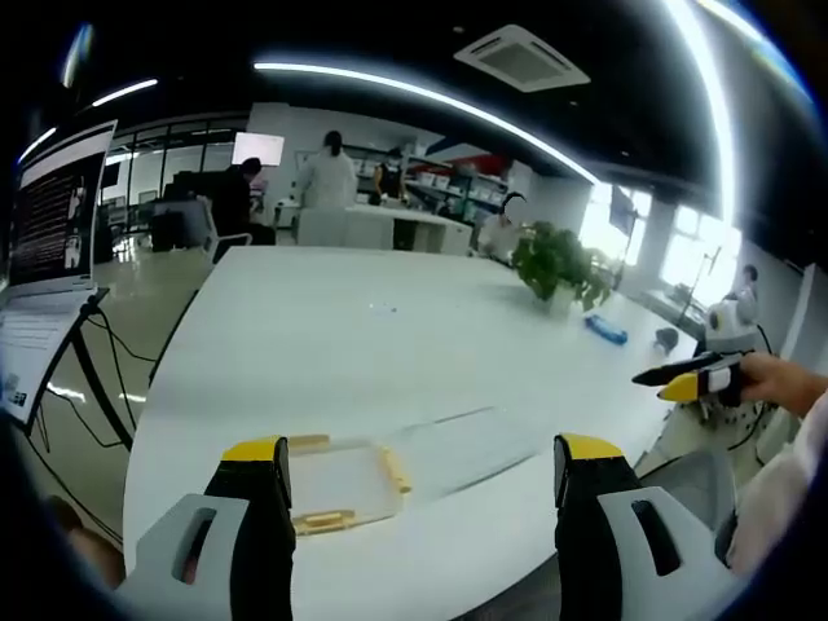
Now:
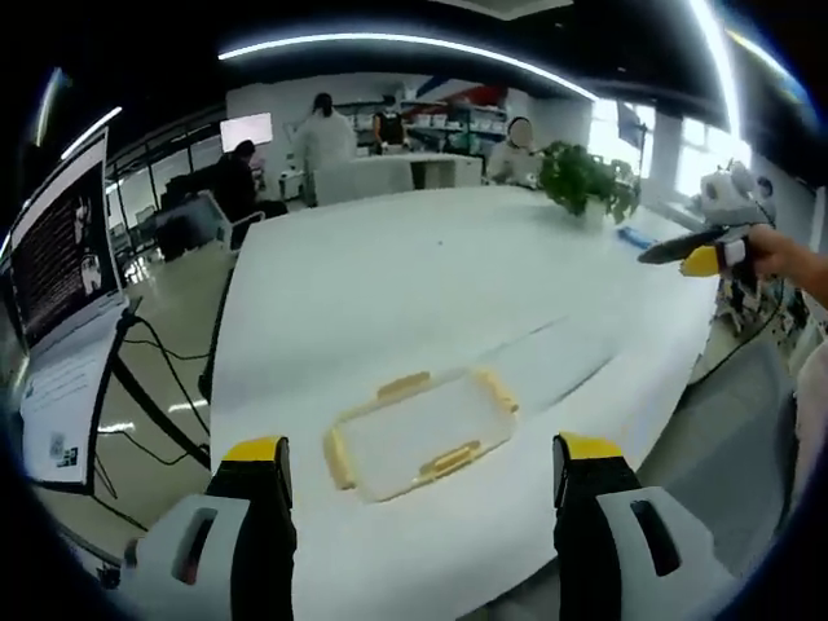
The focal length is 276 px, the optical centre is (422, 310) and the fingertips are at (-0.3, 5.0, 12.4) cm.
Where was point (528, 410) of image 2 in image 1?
[423, 494]
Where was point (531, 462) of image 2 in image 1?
[412, 542]
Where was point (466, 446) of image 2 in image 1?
[338, 513]
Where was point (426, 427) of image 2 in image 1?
[313, 486]
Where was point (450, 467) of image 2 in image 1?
[323, 527]
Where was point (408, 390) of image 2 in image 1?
[305, 447]
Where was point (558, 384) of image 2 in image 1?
[463, 474]
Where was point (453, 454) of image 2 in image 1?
[324, 516]
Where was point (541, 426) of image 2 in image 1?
[430, 512]
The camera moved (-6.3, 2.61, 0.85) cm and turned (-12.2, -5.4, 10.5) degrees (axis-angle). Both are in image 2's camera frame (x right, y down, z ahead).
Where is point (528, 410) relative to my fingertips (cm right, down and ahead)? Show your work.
Match in image 1: (423, 494)
Lens distortion: too large to triangulate
Depth ≈ 27.8 cm
Right of the camera ≈ 11.8 cm
Down from the camera ≈ 11.2 cm
Offset = (right, down, depth) − fingertips = (11.8, 11.2, 27.8) − (-0.3, 5.0, 12.4) = (12.1, 6.2, 15.4) cm
Between the fingers? no
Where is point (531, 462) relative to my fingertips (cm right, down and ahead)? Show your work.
Match in image 1: (412, 542)
Lens distortion: too large to triangulate
Depth ≈ 22.7 cm
Right of the camera ≈ 10.7 cm
Down from the camera ≈ 15.0 cm
Offset = (right, down, depth) − fingertips = (10.7, 15.0, 22.7) − (-0.3, 5.0, 12.4) = (11.0, 10.0, 10.3) cm
Between the fingers? no
